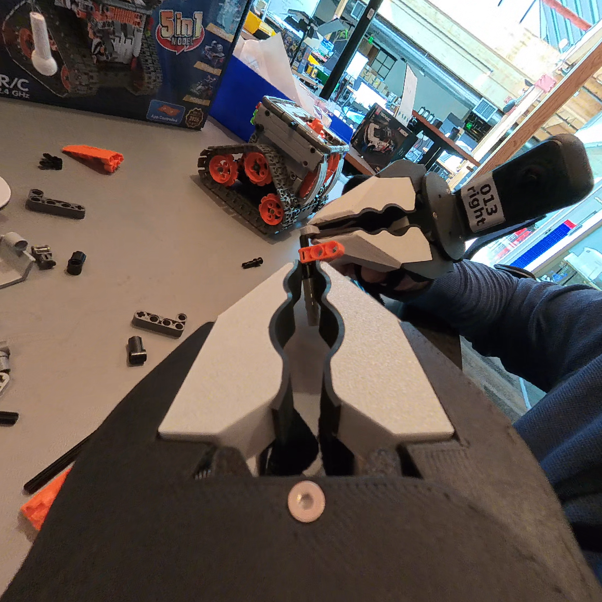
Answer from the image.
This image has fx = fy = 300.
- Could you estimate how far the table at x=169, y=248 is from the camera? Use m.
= 0.258
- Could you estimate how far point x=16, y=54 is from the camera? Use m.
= 0.255
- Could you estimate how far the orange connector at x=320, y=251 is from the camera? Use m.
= 0.145
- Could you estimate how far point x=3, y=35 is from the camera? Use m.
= 0.242
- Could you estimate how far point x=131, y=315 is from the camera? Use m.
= 0.199
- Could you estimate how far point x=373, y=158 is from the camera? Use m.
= 1.682
